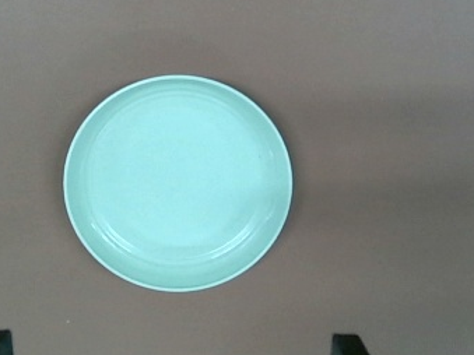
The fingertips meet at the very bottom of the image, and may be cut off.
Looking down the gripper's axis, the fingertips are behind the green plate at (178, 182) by 13.1in.
